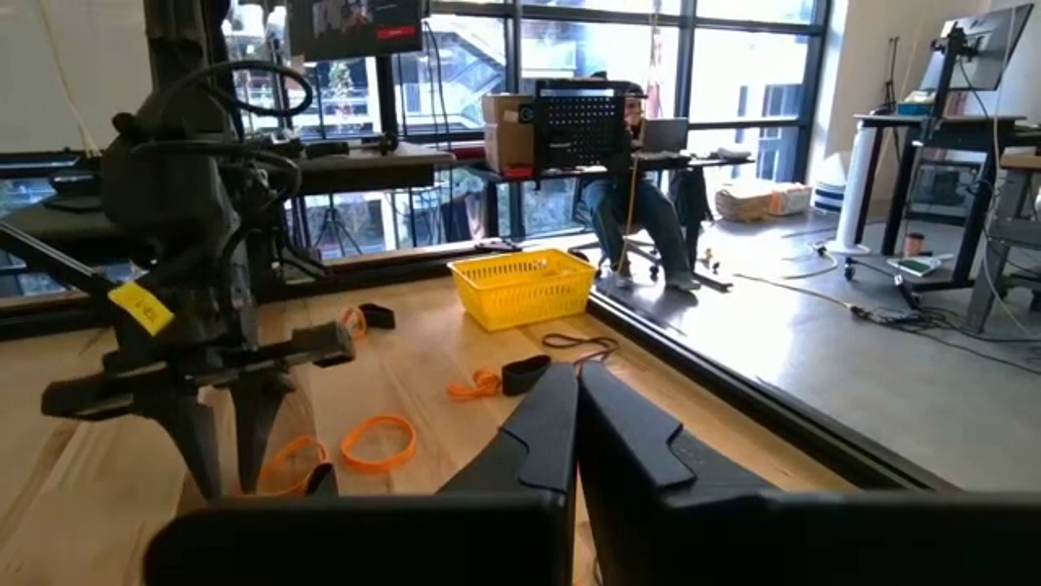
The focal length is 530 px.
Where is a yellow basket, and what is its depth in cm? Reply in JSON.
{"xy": [526, 287], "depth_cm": 58.7}
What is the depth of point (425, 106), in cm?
325.7
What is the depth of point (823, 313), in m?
2.783
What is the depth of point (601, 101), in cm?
246.7
